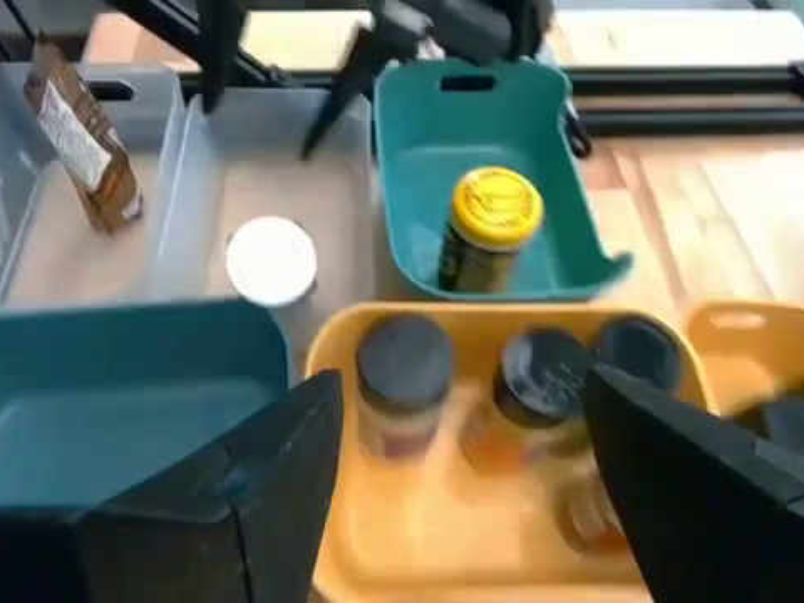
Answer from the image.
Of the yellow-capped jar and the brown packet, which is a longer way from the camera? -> the brown packet
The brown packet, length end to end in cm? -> ~11.8 centimetres
